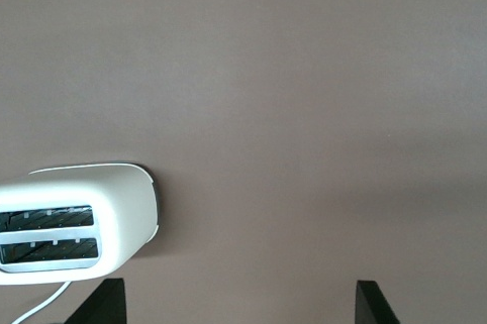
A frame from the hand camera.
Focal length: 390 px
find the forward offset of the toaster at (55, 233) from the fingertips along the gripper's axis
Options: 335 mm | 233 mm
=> 335 mm
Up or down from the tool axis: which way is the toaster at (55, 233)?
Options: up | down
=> down
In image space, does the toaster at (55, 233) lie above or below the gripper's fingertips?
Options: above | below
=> above
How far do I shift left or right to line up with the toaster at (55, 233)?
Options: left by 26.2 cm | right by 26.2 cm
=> left by 26.2 cm
